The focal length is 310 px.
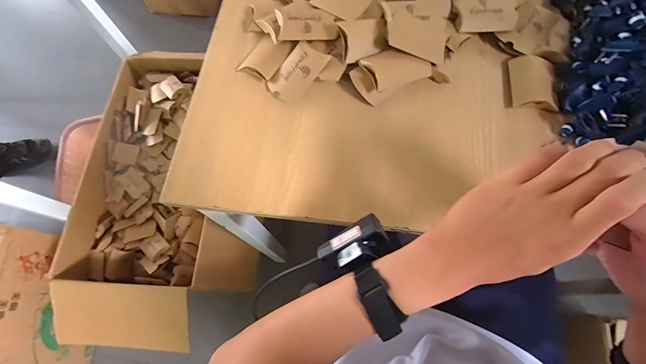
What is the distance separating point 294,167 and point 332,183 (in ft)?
0.179

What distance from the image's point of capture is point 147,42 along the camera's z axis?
1.640m

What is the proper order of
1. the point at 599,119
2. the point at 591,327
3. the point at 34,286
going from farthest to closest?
the point at 34,286, the point at 591,327, the point at 599,119

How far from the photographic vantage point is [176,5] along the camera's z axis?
144.7 cm

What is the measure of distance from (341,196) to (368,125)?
102 millimetres

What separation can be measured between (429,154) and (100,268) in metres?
0.919

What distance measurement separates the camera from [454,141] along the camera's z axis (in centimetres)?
40.1

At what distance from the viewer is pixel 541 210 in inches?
8.92

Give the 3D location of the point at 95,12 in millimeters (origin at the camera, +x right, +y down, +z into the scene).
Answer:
(-625, -464, 848)

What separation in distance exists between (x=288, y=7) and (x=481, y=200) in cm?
37.5

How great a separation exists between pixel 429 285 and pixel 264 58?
0.363 m

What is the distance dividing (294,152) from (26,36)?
222.2 centimetres

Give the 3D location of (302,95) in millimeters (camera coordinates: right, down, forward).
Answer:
(-27, -117, 420)

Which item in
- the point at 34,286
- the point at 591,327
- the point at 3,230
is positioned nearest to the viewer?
the point at 591,327

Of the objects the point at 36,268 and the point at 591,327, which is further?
the point at 36,268

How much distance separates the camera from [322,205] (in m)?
0.377

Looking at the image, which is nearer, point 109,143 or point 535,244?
point 535,244

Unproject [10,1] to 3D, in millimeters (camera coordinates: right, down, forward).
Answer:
(-1590, -920, 1571)

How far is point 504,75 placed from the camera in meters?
0.428

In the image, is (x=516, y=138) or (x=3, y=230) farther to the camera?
(x=3, y=230)

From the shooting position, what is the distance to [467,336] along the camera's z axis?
1.594ft

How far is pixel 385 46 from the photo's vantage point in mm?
418

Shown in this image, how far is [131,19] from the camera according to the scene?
1.555m
